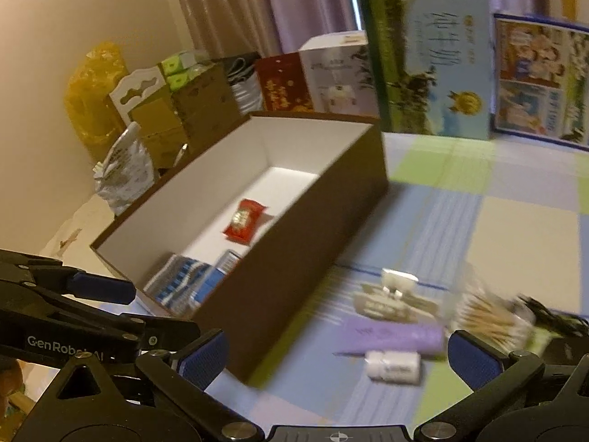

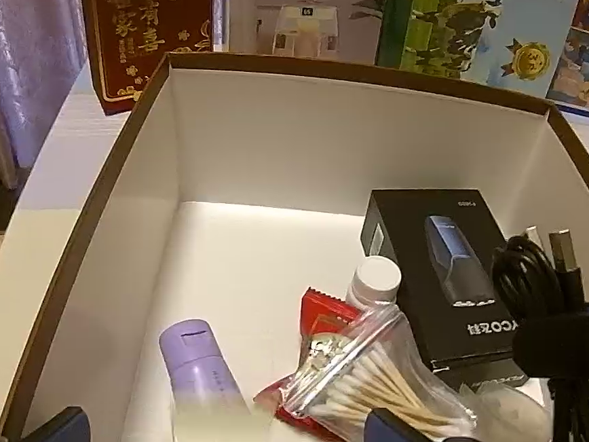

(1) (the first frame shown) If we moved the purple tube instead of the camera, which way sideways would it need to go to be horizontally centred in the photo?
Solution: Left
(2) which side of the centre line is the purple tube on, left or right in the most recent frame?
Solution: Left
